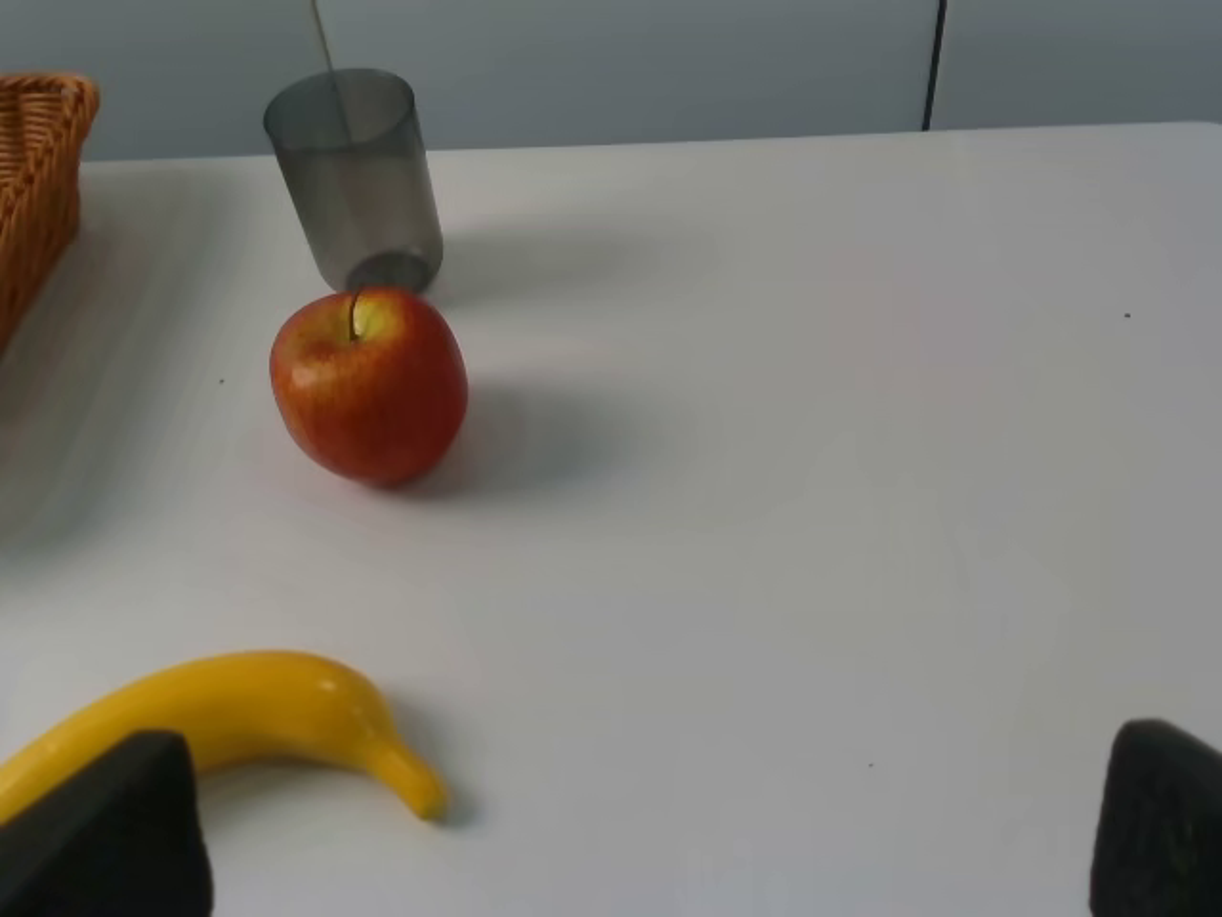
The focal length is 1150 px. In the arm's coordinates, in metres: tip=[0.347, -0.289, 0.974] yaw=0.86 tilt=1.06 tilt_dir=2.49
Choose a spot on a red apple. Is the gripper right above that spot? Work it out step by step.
Red apple: pixel (367, 384)
Where the gripper would land: below the picture
Gap right in the picture ~ -0.118 m
Gap up in the picture ~ 0.249 m
Picture right, in the arm's axes = (cos(yaw), sin(yaw)) = (cos(0.86), sin(0.86)) = (0.652, 0.758)
Picture up, in the arm's axes = (-sin(yaw), cos(yaw)) = (-0.758, 0.652)
Move = gap right * picture right + gap up * picture up = -0.118 * (0.652, 0.758) + 0.249 * (-0.758, 0.652) = (-0.266, 0.073) m
Goal = tip + move = (0.347, -0.289) + (-0.266, 0.073) = (0.081, -0.216) m
Distance to move = sqrt((-0.266)**2 + 0.073**2) = 0.276 m
Lined up (within 0.02 m)? 0.276 >= 0.02, so no
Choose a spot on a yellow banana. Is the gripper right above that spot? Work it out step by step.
Yellow banana: pixel (230, 717)
Where the gripper would land: below the picture
Gap right in the picture ~ -0.152 m
Gap up in the picture ~ 0.120 m
Picture right, in the arm's axes = (cos(yaw), sin(yaw)) = (cos(0.86), sin(0.86)) = (0.652, 0.758)
Picture up, in the arm's axes = (-sin(yaw), cos(yaw)) = (-0.758, 0.652)
Move = gap right * picture right + gap up * picture up = -0.152 * (0.652, 0.758) + 0.120 * (-0.758, 0.652) = (-0.190, -0.037) m
Goal = tip + move = (0.347, -0.289) + (-0.190, -0.037) = (0.157, -0.326) m
Distance to move = sqrt((-0.190)**2 + (-0.037)**2) = 0.194 m
Lined up (within 0.02 m)? 0.194 >= 0.02, so no
